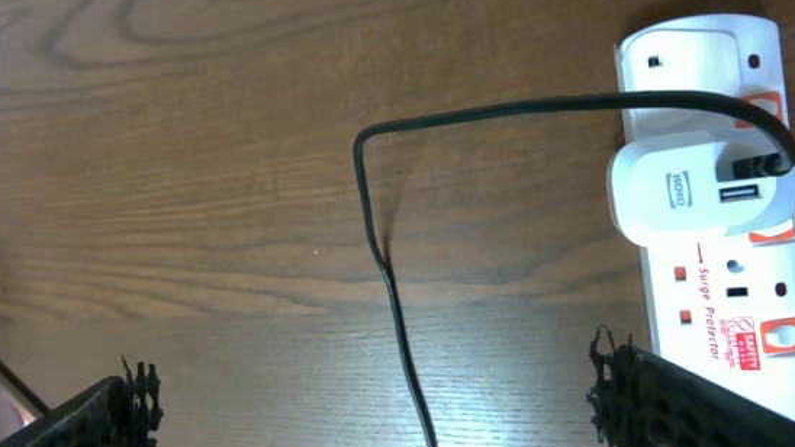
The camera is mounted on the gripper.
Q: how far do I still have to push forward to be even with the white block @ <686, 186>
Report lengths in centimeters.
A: Approx. 12.2 centimeters.
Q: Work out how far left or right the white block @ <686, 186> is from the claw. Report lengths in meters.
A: 0.145 meters right.
